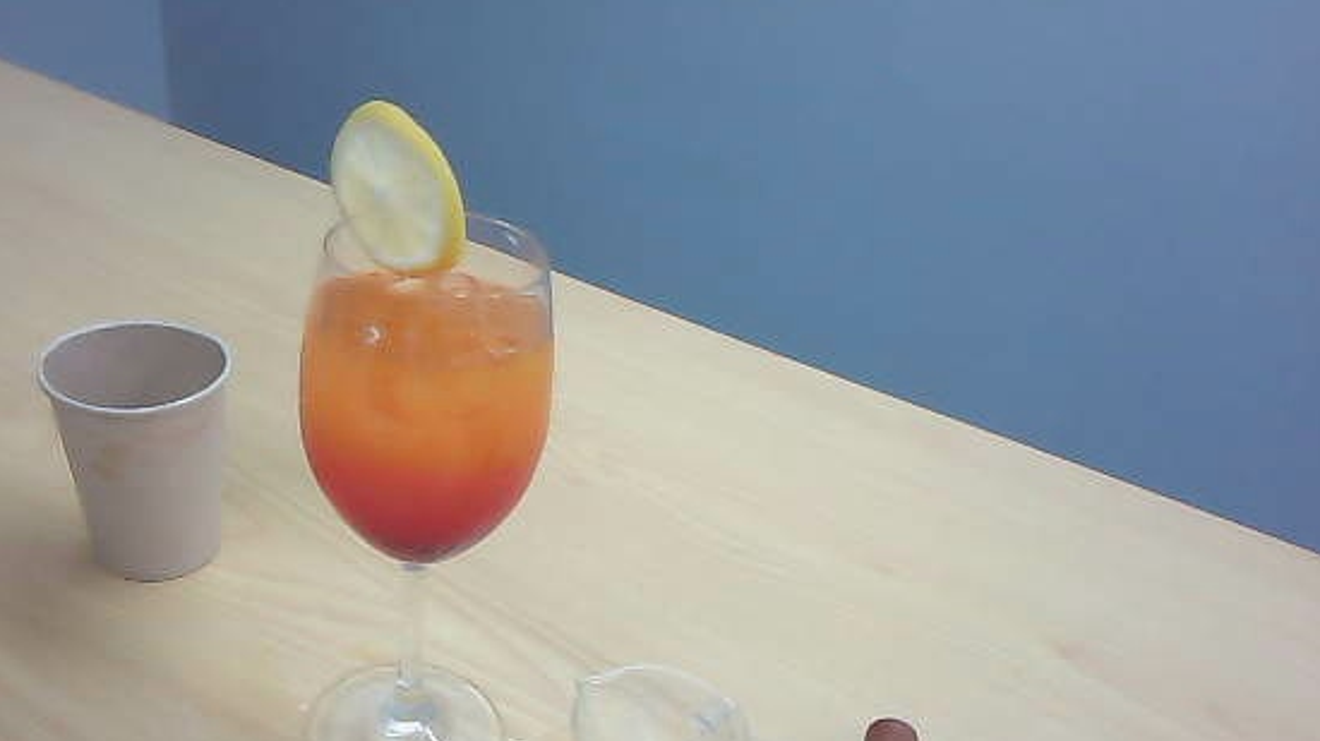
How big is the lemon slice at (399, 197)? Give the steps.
Real size ≈ 5.2 cm
Endpoints: (355, 108), (436, 269)
Size in pixels = sqrt((436 - 355)^2 + (269 - 108)^2) = 180 px
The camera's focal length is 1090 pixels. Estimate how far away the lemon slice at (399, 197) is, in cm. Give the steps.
Distance = focal length * real size / size in pixels = 1090 * 5.2 / 180 = 31.5 cm
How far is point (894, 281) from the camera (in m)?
1.198
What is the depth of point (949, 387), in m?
1.229
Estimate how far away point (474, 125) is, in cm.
139.6
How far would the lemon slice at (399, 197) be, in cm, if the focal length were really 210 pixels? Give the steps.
Distance = focal length * real size / size in pixels = 210 * 5.2 / 180 = 6.1 cm
